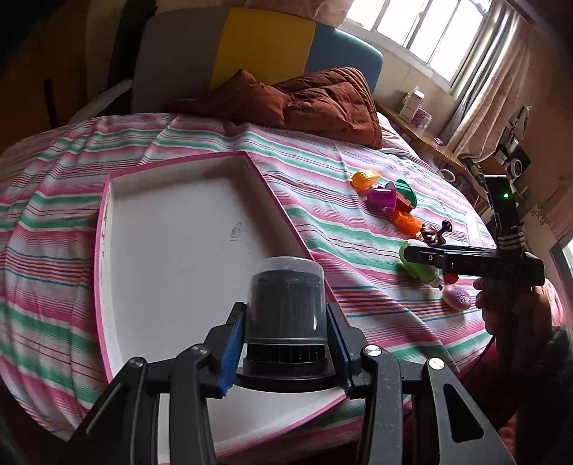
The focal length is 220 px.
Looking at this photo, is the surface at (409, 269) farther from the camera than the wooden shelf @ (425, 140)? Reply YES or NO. NO
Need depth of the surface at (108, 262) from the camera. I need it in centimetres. Maybe 16.5 cm.
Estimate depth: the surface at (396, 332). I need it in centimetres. It's roughly 21.0 cm from the lens.
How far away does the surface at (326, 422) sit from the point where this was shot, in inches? Roughly 5.6 in.
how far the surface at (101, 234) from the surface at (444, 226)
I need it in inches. About 18.0 in apart.
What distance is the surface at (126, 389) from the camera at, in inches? It's about 1.9 in away.
